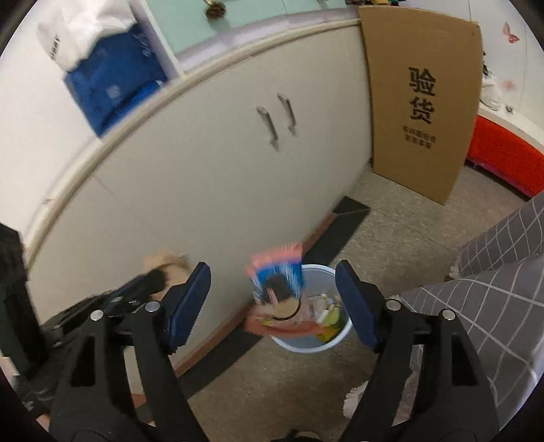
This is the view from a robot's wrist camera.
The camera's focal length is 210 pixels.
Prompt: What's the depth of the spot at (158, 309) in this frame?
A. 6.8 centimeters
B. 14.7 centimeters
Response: A.

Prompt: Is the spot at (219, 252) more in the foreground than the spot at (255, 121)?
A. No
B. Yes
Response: A.

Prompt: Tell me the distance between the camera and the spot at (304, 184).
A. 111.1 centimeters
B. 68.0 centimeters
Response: B.

